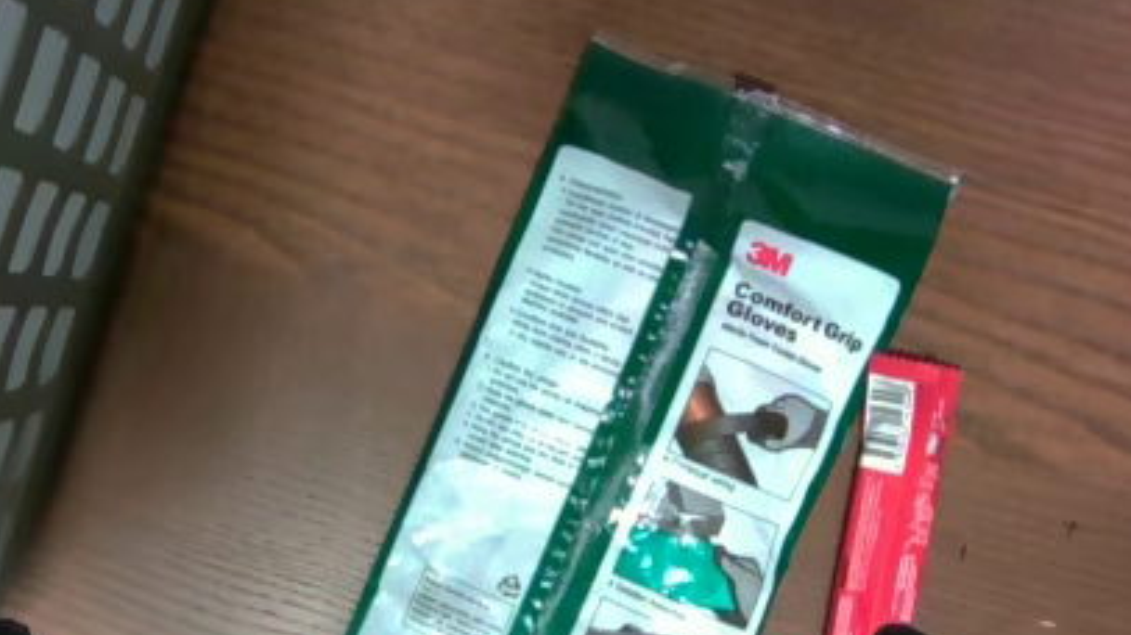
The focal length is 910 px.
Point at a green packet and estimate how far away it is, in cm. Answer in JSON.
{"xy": [725, 229], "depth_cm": 31.7}
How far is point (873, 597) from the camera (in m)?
0.313
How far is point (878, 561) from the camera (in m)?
0.313
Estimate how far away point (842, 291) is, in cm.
31.5
